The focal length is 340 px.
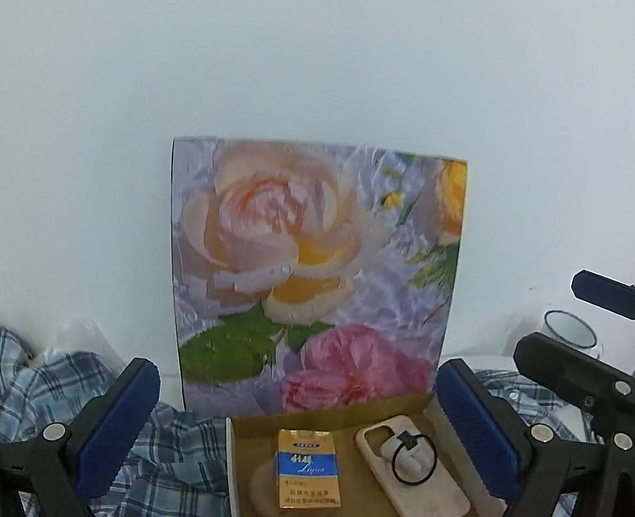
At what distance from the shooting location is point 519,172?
0.378m

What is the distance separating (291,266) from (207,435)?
191 mm

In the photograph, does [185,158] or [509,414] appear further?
[185,158]

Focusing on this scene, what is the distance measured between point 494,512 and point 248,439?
262 mm

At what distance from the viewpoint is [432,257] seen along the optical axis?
0.335 m

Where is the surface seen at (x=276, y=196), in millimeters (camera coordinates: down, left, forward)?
(-56, 36, 296)

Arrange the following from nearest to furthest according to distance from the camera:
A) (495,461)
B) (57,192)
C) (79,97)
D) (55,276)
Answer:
(495,461)
(79,97)
(57,192)
(55,276)

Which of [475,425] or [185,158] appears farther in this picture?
[185,158]

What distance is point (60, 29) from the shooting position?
19.5 cm

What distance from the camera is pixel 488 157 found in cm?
35.8

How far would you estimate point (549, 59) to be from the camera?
319 mm

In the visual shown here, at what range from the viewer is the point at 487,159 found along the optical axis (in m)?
0.358

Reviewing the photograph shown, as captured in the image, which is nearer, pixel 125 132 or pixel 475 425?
pixel 475 425

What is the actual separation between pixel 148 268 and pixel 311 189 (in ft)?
0.612

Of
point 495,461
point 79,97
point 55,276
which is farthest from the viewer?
point 55,276

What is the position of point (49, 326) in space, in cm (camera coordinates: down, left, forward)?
(8.3, 33.2, 31.1)

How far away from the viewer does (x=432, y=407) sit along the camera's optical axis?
0.346m

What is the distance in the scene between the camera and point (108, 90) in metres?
0.240

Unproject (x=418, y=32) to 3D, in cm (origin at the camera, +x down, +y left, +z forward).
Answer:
(-23.5, -11.0, 28.2)

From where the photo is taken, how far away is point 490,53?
0.997 ft

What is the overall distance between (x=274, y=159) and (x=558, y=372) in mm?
266

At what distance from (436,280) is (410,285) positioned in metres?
0.031

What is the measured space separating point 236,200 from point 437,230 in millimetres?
201
